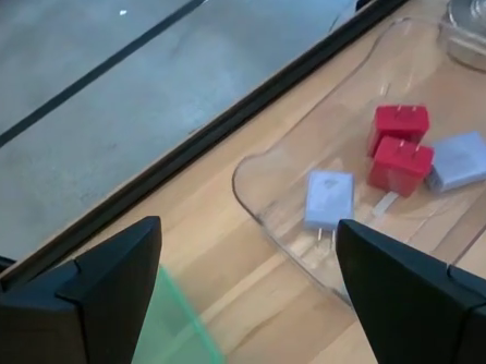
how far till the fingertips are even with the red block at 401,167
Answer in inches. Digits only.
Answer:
8.1
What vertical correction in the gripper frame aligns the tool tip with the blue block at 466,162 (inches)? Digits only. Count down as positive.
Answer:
2.1
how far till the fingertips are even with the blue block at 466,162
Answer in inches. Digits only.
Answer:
8.8
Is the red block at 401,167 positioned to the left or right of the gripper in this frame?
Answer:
right
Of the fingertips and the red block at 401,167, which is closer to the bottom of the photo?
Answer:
the fingertips
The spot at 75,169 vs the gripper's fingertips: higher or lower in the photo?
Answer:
higher
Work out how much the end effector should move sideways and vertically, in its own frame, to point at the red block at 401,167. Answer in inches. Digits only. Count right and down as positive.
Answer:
(6.3, 2.0)
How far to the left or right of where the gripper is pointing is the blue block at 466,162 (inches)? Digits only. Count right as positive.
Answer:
9.2
